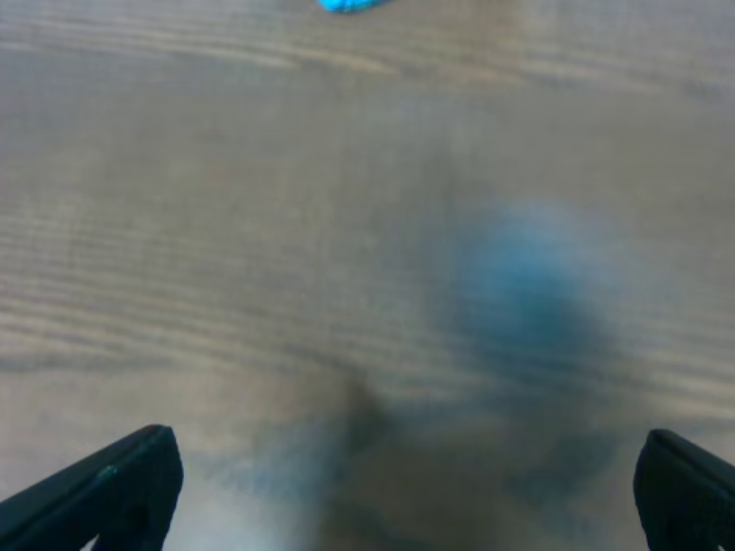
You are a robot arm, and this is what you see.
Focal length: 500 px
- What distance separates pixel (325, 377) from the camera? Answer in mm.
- Pixel (325, 377) appears at a camera distance of 206 millimetres.
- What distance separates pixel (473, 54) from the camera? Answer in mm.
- Pixel (473, 54) appears at a camera distance of 290 millimetres.
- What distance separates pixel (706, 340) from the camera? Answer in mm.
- Pixel (706, 340) appears at a camera distance of 200 millimetres.
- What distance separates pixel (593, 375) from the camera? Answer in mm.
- Pixel (593, 375) appears at a camera distance of 197 millimetres.
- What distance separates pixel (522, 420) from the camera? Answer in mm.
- Pixel (522, 420) appears at a camera distance of 191 millimetres.
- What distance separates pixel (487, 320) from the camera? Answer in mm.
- Pixel (487, 320) appears at a camera distance of 212 millimetres.
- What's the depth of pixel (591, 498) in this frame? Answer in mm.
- The distance from the camera to pixel (591, 498) is 176 millimetres.
